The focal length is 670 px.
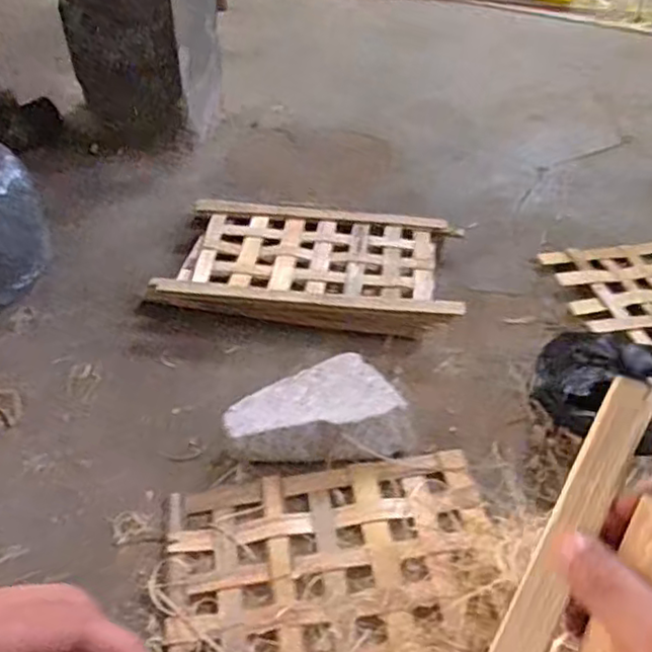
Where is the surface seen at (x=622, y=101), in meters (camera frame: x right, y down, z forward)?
(0.637, -0.482, 1.441)

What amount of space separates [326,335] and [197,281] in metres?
0.20

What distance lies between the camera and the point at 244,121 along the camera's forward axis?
133.8 centimetres

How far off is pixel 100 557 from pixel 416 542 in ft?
1.10

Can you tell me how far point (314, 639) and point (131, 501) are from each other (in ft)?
0.85

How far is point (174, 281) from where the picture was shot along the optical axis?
0.97 meters

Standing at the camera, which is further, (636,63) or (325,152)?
(636,63)

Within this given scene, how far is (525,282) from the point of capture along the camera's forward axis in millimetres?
1040

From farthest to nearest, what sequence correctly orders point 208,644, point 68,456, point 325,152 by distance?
point 325,152 > point 68,456 > point 208,644

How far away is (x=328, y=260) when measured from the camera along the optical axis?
39.32 inches

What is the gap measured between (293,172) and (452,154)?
0.32m

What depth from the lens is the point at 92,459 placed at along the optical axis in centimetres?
80.5

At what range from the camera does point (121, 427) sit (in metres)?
0.84

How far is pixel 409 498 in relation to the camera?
0.75 m

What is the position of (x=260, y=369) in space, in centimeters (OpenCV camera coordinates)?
(-8.8, 5.8, 90.6)

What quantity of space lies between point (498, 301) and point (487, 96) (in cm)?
71.7

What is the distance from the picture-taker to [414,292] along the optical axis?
3.108 ft

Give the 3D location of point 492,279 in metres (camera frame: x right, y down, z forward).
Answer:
(0.262, -0.073, 1.054)

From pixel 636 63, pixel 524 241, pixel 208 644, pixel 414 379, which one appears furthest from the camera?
pixel 636 63

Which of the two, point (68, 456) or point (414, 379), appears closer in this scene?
point (68, 456)

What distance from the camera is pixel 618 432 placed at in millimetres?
290

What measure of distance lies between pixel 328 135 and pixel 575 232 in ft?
1.69

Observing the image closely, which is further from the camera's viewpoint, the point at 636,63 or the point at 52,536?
the point at 636,63
